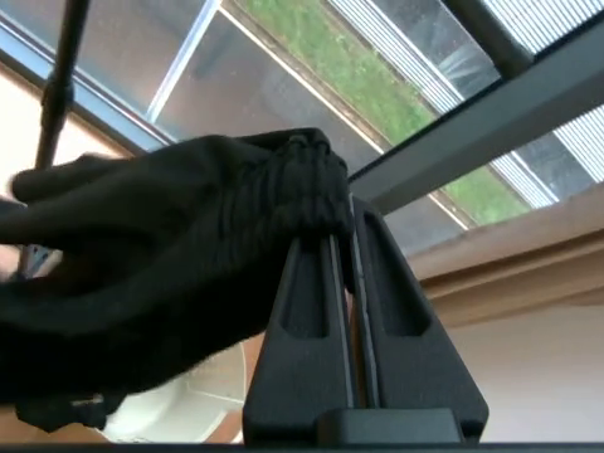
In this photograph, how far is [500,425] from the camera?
981 mm

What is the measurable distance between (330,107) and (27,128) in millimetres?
797

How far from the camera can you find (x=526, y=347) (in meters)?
1.028

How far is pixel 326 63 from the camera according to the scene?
35.50 inches

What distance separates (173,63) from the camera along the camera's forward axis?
1040 mm

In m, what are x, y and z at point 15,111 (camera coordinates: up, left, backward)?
(0.302, 0.749, -1.068)

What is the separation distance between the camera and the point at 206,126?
3.921ft

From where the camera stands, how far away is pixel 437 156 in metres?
0.979

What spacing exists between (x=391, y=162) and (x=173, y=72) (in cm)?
62.2

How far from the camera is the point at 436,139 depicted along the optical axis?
3.204 feet

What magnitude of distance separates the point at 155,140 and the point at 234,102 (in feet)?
0.972

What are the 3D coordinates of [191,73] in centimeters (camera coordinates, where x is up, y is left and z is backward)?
(39.2, 28.1, -104.8)

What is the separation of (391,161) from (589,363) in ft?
2.152

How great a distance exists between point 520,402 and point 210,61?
1119 mm

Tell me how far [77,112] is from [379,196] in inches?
34.37

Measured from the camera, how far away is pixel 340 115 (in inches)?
39.62

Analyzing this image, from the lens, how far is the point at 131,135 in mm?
1161

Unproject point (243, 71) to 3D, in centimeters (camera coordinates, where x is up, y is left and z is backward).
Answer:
(37.5, 14.0, -98.5)

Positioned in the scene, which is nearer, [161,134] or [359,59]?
[359,59]
